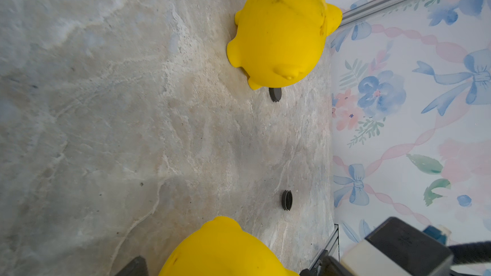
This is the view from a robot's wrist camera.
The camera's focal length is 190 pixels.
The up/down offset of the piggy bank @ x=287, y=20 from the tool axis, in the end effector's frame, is 114 mm up.
